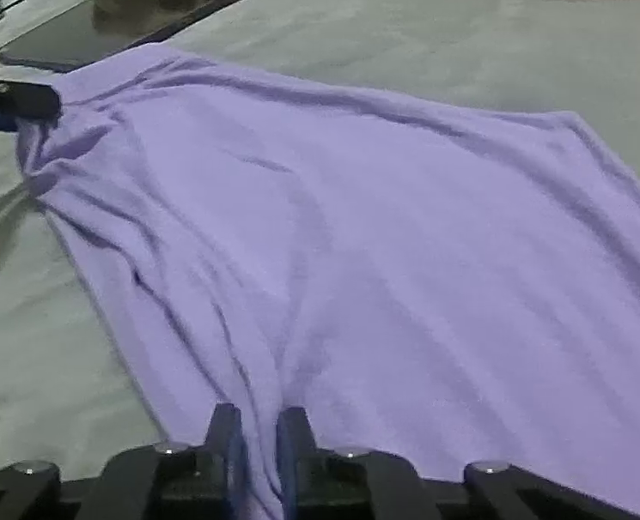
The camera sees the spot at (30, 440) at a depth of 19.1 centimeters.
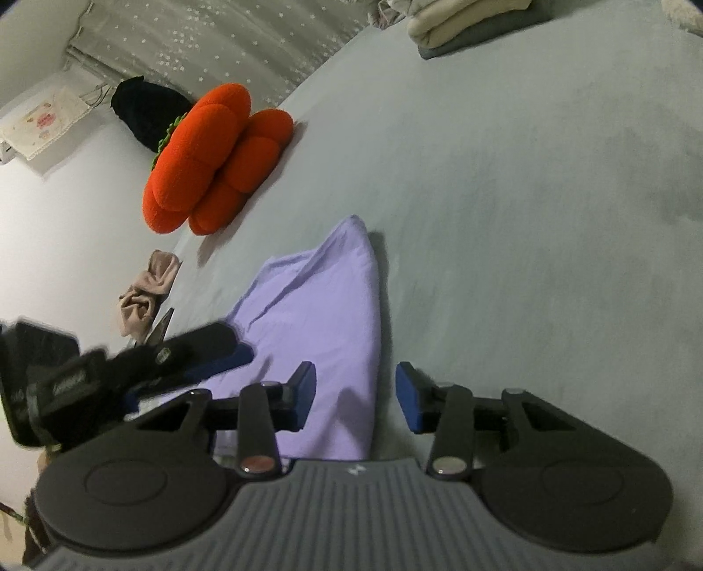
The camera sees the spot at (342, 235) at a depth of 23.6 centimeters.
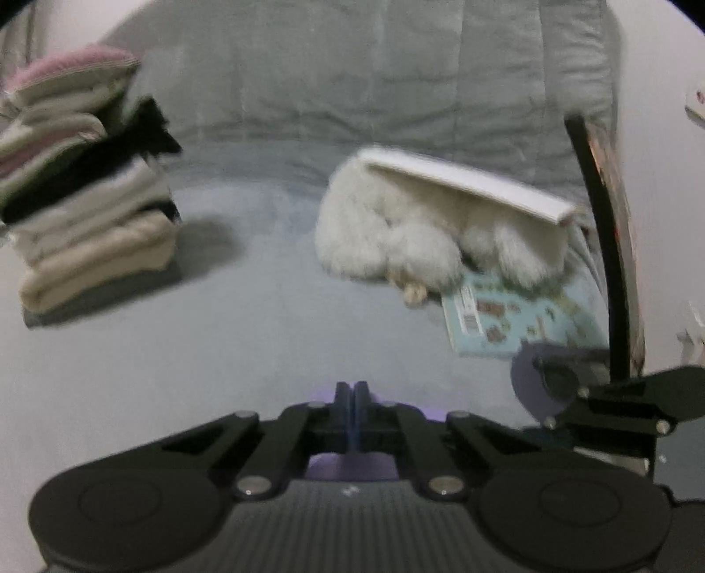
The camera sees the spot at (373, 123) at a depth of 48.0 centimeters.
